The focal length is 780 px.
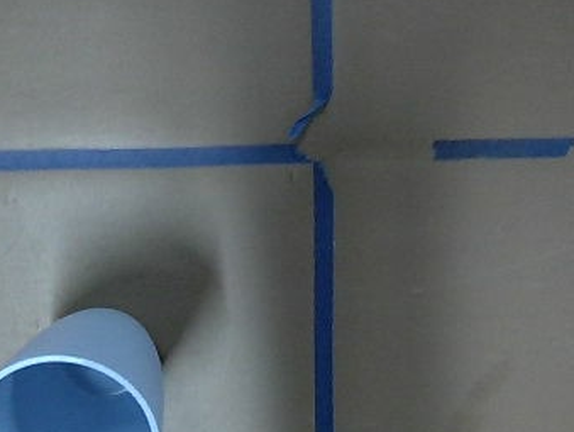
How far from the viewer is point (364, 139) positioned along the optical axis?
397 mm

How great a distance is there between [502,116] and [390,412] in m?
0.169

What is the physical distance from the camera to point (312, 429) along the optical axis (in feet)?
1.401

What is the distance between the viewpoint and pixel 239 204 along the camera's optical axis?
0.400 meters

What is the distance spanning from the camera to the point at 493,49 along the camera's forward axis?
15.42 inches

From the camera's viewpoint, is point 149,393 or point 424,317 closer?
point 149,393

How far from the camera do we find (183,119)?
39.1 centimetres

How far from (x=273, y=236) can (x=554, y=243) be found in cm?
14.8

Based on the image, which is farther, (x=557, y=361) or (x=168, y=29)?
(x=557, y=361)

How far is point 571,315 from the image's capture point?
0.421m

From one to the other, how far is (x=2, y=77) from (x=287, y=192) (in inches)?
5.80

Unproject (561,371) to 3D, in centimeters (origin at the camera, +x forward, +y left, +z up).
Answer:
(42.7, -15.2, -8.6)

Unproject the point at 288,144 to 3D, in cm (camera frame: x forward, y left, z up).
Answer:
(39.5, -0.1, 3.5)

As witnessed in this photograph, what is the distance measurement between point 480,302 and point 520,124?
0.310 ft

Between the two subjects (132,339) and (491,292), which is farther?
(491,292)

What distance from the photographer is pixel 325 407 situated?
42.5 centimetres

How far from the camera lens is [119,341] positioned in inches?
13.99

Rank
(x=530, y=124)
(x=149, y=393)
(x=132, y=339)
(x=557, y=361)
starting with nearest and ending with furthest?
(x=149, y=393) → (x=132, y=339) → (x=530, y=124) → (x=557, y=361)

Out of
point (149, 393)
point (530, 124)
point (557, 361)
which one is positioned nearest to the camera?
point (149, 393)

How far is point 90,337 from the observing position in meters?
0.340

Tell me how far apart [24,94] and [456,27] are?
21.1 centimetres

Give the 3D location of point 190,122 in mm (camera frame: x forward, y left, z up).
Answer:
(391, 47, 45)

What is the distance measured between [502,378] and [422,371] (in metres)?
0.045
